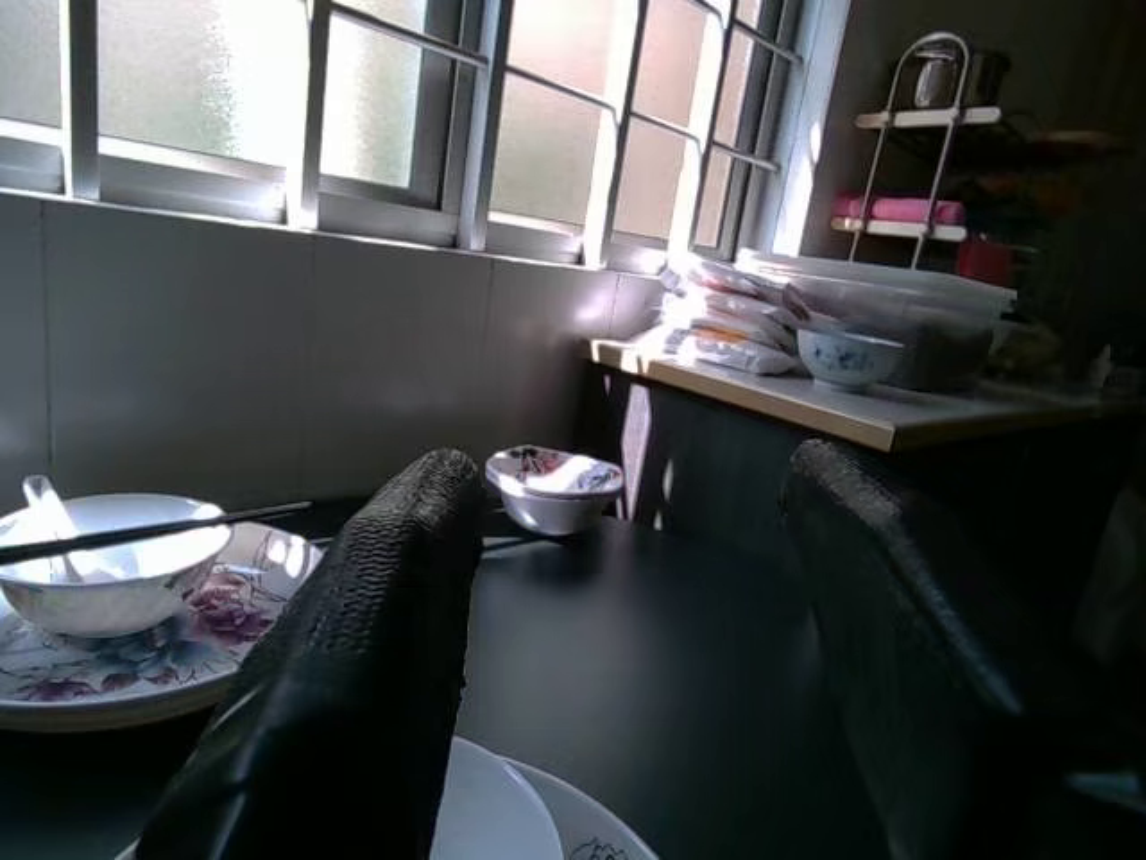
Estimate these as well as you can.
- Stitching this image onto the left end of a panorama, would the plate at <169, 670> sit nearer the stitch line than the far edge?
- no
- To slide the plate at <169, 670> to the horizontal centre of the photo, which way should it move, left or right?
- right
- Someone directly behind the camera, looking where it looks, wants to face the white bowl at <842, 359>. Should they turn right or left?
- right
